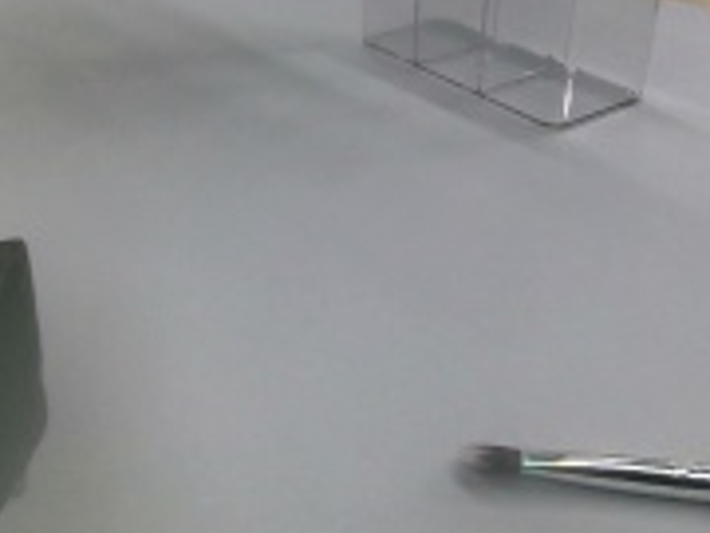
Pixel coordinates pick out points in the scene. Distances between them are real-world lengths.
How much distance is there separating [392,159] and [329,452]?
0.14 m

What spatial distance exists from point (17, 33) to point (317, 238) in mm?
249

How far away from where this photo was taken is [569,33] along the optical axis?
1.010ft

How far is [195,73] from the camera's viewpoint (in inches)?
15.08

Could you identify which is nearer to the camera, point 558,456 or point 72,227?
point 558,456

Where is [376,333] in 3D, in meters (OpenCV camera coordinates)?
(0.006, 0.017, 0.229)

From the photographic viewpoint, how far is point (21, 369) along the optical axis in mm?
83

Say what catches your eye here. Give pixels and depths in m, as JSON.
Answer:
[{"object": "thin brush", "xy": [704, 475], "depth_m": 0.180}]

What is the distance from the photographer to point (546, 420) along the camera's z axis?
0.20m

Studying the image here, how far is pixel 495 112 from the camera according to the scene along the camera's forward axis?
342 millimetres

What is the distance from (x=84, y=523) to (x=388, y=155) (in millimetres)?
176

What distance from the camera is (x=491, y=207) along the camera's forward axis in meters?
0.28

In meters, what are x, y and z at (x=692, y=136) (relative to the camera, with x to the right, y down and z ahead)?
(0.131, -0.051, 0.327)

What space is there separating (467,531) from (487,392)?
4.1 centimetres

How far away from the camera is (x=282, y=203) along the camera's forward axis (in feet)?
0.94

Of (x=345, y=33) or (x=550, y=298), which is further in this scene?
(x=345, y=33)

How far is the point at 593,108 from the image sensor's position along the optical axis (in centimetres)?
34.0

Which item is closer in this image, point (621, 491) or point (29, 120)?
point (621, 491)
